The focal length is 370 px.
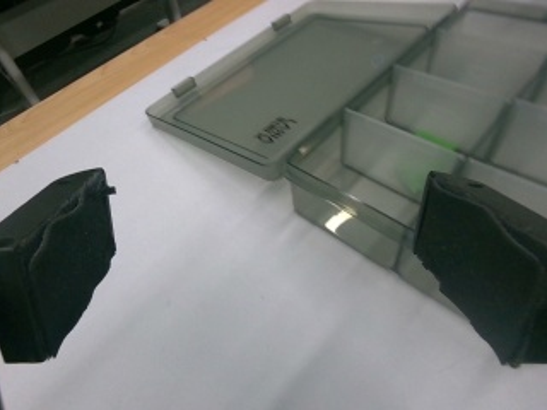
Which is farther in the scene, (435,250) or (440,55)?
(440,55)

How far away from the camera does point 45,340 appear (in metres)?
0.07

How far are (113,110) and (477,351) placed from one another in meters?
0.29

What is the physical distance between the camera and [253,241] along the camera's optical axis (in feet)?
0.67

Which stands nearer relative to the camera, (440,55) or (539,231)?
(539,231)

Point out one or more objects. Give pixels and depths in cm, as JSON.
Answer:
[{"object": "box", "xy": [426, 144], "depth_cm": 18.0}]

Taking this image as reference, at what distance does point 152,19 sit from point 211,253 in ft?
6.92

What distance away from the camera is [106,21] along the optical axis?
6.180 ft

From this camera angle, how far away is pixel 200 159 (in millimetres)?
249

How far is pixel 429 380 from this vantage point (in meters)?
0.15

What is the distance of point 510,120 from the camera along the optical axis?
197mm

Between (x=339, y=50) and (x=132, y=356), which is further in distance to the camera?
(x=339, y=50)

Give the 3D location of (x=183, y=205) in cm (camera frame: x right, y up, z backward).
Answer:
(-5.6, -0.1, -22.5)

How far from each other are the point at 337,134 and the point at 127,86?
246 mm

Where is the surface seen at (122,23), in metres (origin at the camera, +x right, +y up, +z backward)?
(-0.829, 0.998, -1.954)

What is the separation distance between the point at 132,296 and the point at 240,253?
0.06 m

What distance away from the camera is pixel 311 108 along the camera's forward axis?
0.869 ft

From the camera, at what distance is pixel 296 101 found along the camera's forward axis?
272 millimetres
